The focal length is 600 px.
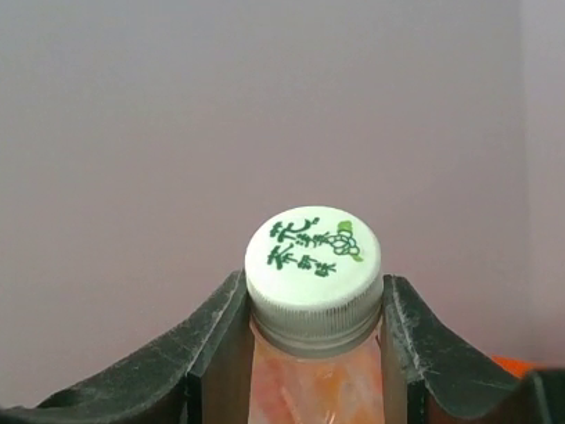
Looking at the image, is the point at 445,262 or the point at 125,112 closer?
the point at 125,112

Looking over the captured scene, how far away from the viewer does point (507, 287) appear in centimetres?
63.8

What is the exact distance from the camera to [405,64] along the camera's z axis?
1.691 feet

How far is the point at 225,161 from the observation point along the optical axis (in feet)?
1.650

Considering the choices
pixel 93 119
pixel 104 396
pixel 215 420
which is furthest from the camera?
pixel 93 119

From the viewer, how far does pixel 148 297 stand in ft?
1.717

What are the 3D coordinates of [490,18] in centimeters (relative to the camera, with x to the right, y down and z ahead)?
(18.7, -17.3, 52.1)

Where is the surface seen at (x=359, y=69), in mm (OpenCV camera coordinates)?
(66, -121, 508)

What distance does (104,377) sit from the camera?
0.287 feet

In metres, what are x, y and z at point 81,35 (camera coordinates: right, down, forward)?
(-0.142, -0.126, 0.445)

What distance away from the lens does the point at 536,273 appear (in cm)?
61.7

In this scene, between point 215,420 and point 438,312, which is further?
point 438,312

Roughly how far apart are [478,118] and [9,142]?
0.395 meters

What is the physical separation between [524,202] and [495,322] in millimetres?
143

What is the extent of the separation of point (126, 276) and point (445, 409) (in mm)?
473

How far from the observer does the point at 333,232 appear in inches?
5.17

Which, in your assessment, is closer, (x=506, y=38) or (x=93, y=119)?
(x=93, y=119)

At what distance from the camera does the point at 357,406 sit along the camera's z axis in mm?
143

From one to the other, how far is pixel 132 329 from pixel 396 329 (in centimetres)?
45.3

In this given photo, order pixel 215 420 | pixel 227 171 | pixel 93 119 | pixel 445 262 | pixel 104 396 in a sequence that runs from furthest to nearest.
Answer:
pixel 445 262 → pixel 227 171 → pixel 93 119 → pixel 215 420 → pixel 104 396

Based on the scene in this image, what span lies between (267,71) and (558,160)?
0.274m

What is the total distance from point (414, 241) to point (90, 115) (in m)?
0.316

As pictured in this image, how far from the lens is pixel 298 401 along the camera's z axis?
14.4 cm
